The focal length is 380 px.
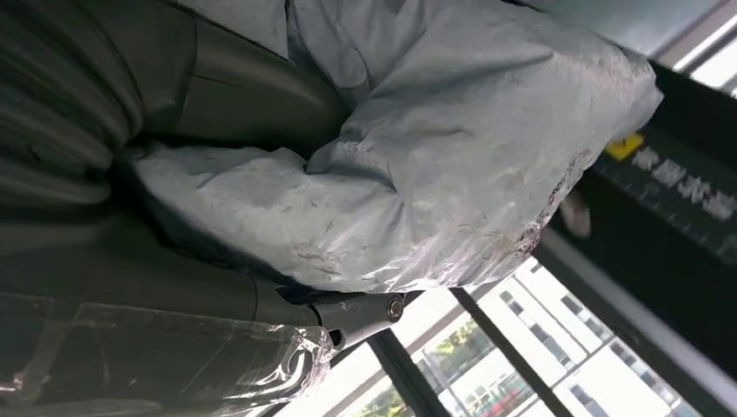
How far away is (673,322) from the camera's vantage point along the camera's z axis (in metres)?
0.200

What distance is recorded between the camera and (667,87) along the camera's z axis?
0.251 meters

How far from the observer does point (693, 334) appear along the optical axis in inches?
7.68

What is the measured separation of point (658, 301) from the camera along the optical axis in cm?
20.5
